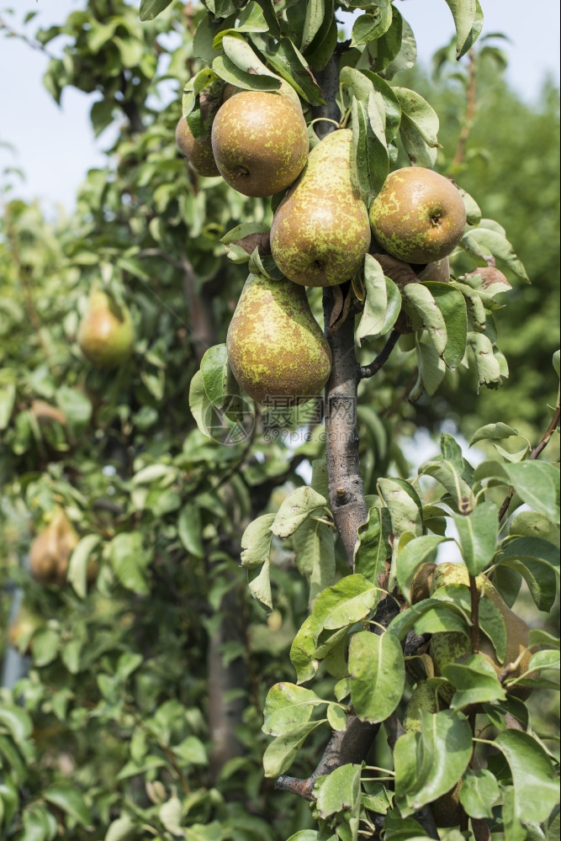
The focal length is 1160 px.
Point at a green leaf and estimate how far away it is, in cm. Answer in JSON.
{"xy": [431, 759], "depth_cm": 70.9}
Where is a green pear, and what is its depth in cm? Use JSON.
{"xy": [323, 219], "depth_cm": 80.9}
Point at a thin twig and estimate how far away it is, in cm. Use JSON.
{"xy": [468, 113], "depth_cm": 159.6}
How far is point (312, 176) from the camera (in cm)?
83.9
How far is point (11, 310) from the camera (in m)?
2.23
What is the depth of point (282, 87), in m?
0.85
